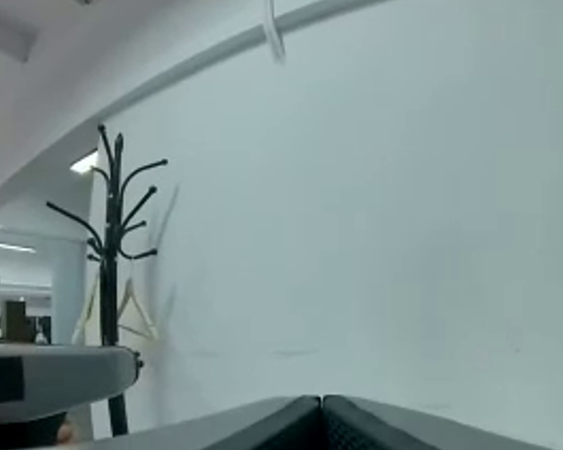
Is the camera more than 30 in away from the spot at pixel (190, 94)?
Yes.
From where this photo was taken, how far away is the spot at pixel (510, 198)?
25.9 in.
please estimate depth for the spot at pixel (423, 172)
30.6 in.
Is it the case that the spot at pixel (107, 364) is closer to the camera than the spot at pixel (377, 249)?
Yes.
Depth estimate for the spot at pixel (28, 264), please.
120.6 in.
At what distance from the camera does the spot at pixel (18, 249) appear?
113.6 in.
